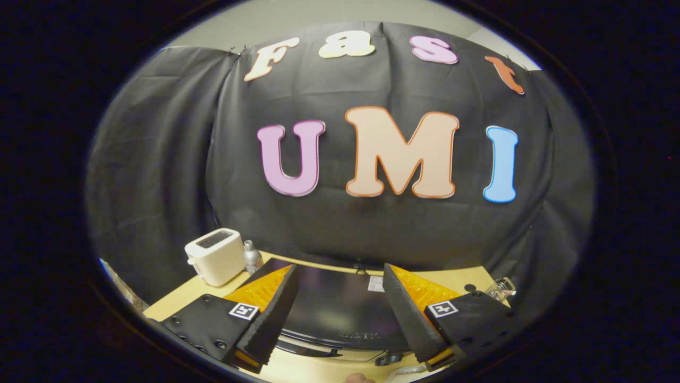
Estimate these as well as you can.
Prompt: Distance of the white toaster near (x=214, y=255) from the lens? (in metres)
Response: Somewhere near 0.411 metres.

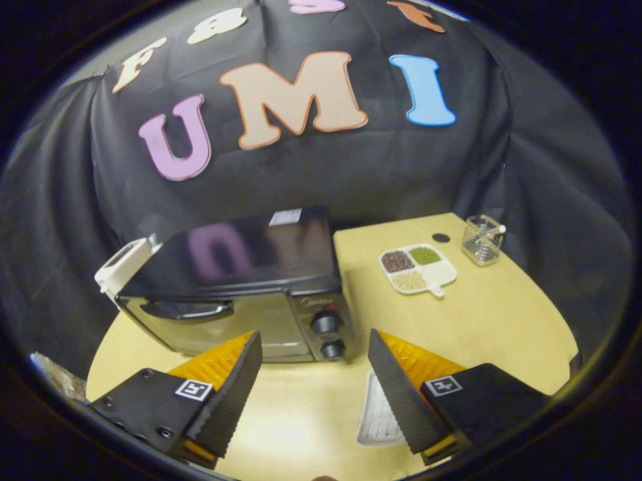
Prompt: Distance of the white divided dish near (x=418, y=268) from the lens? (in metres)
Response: Somewhere near 0.449 metres.

